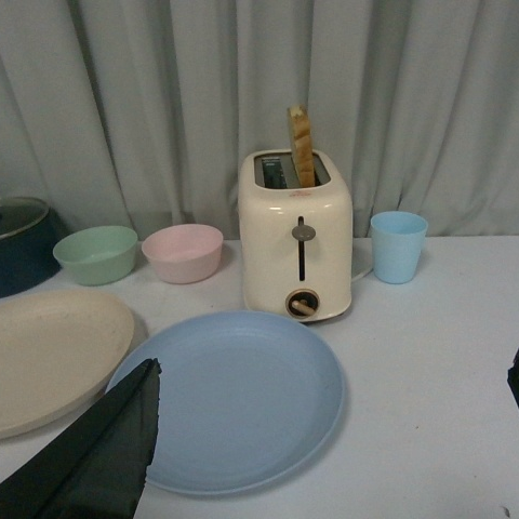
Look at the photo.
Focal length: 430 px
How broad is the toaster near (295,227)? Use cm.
I'd estimate 12 centimeters.
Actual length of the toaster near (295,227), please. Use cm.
That's around 18 centimeters.
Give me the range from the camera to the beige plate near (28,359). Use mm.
The camera is 478 millimeters from the beige plate near (28,359).
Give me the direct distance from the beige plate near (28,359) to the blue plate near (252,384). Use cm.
I get 26 centimeters.
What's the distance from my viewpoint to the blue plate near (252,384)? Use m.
Close to 0.44 meters.
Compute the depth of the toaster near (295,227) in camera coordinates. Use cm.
That's 44 centimeters.
